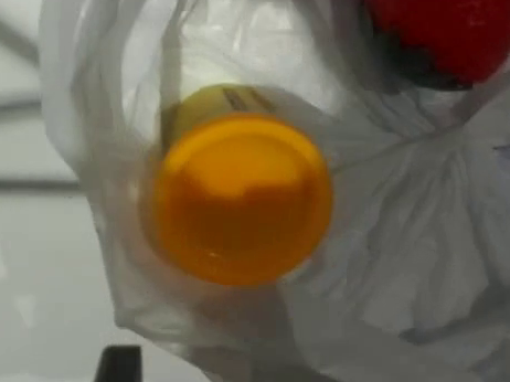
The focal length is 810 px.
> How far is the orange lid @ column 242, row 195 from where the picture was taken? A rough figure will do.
23 centimeters
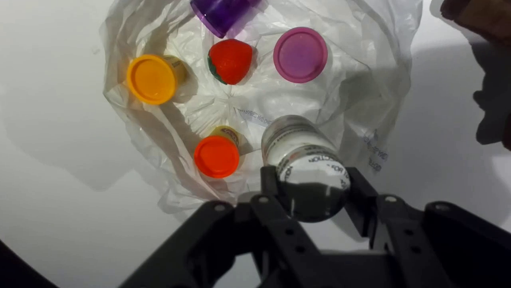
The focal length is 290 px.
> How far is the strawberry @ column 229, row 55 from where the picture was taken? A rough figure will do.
30 centimeters
